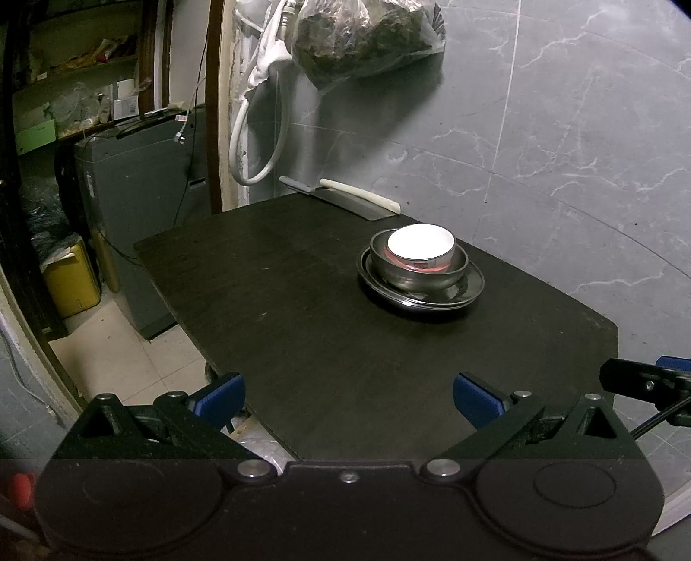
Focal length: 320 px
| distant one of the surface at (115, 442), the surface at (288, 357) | surface at (288, 357) |
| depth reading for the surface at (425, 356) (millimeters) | 342 |
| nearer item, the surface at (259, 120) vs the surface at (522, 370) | surface at (522, 370) |
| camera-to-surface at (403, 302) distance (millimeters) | 369 |
